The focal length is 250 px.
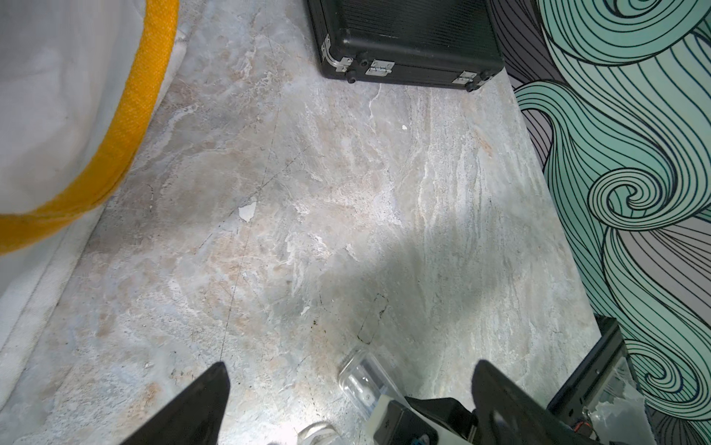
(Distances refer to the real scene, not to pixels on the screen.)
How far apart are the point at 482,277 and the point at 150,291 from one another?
413 mm

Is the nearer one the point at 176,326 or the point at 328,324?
the point at 176,326

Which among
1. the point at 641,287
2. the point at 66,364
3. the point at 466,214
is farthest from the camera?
the point at 641,287

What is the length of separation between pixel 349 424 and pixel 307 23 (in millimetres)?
453

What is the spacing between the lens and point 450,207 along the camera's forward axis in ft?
1.251

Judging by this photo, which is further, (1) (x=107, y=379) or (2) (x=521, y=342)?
(2) (x=521, y=342)

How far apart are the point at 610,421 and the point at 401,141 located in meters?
0.599

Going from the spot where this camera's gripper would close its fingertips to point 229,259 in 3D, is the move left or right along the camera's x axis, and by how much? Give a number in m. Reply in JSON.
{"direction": "left", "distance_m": 0.118}

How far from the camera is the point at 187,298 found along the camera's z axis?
0.224 m

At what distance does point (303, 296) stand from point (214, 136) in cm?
18.0

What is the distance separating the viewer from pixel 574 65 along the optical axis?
1.548ft

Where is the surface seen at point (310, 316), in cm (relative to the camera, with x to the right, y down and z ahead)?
(-4.3, 8.9, 26.6)

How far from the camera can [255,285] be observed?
249 mm

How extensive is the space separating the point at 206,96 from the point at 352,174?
0.576 feet

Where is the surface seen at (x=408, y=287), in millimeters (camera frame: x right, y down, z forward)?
(75, 73, 325)

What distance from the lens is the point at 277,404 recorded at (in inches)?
9.40

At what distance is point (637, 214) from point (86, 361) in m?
0.794

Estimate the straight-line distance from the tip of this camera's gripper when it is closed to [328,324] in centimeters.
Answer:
18.5

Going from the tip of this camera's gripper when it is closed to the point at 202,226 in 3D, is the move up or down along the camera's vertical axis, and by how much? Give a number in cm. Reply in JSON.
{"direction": "up", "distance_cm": 5.1}

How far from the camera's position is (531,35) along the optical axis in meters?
0.510

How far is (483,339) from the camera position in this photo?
0.363m

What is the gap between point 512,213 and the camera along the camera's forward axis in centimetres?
44.5

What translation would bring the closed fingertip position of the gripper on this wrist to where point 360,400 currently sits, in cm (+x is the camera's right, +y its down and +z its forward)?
(1.0, 12.4, 17.3)

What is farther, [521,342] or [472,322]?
[521,342]

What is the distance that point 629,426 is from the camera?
0.465 metres

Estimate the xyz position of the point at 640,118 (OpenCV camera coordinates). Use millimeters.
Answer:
(496, -176, 426)

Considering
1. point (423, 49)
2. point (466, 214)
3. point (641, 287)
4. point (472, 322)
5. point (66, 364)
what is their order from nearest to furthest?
point (66, 364), point (423, 49), point (472, 322), point (466, 214), point (641, 287)
